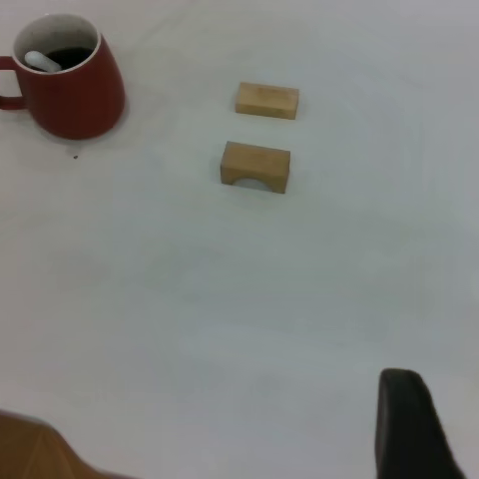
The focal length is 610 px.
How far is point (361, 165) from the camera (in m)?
0.580
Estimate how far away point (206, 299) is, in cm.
50.9
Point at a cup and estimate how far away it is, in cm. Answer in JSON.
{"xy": [69, 90], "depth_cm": 53.8}
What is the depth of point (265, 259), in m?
0.528
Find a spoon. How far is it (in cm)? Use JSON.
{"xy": [42, 62], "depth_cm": 55.3}
